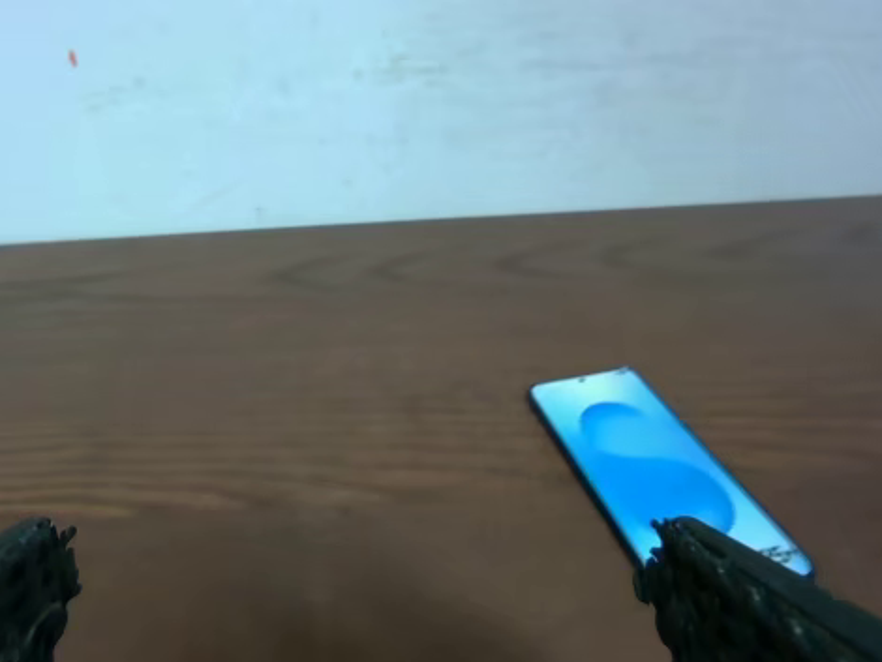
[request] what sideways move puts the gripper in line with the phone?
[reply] 158 millimetres to the right
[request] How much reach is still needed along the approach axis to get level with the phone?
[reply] about 185 millimetres
